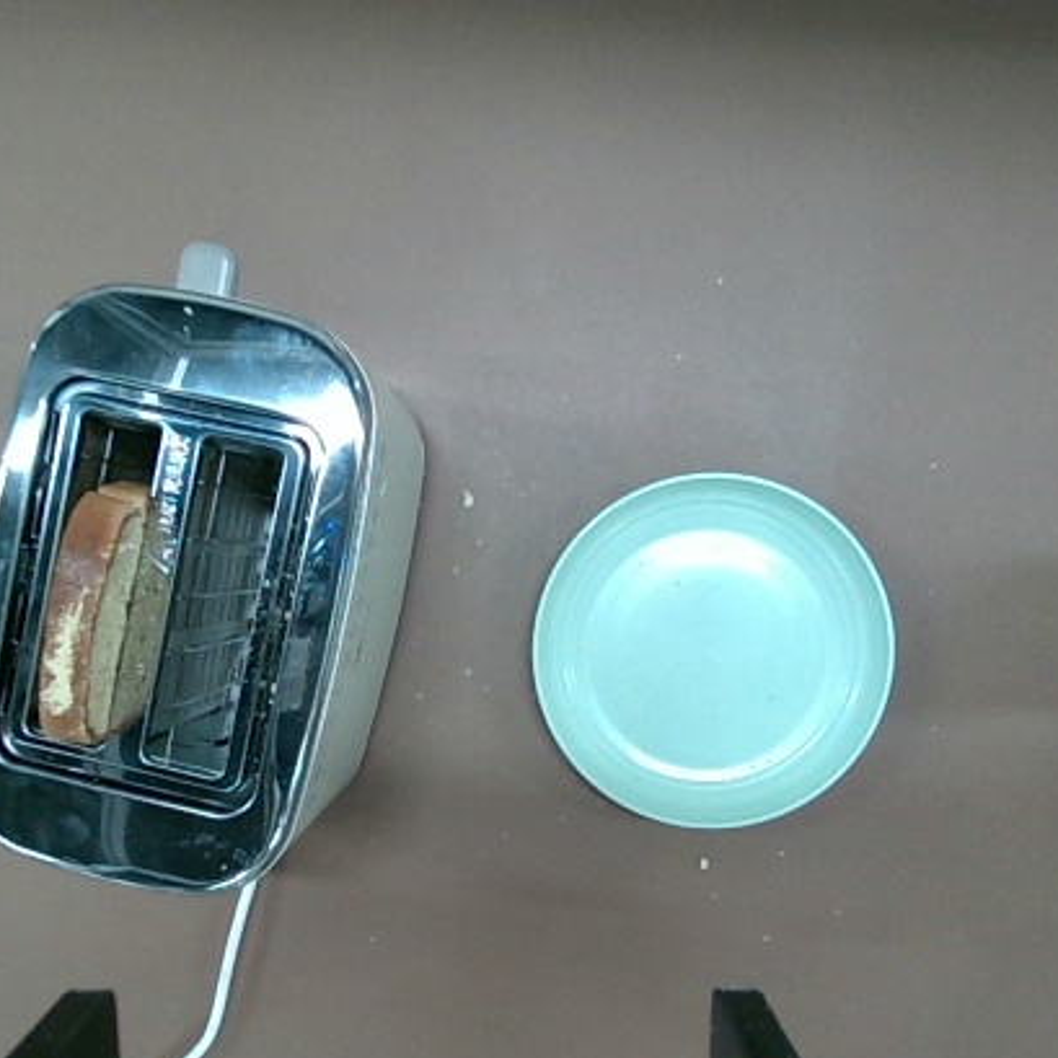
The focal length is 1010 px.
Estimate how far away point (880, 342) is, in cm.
56.1
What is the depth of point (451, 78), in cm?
56.6
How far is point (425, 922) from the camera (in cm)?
60.3
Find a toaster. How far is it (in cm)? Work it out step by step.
Location: (177, 622)
Endpoints: (121, 883), (252, 305)
Size in the image = √((252 − 121)² + (883 − 305)²) = 593 px
True size ≈ 24.6 cm
Distance = focal length × true size ÷ size in the image = 1010 × 24.6 ÷ 593 = 41.9 cm
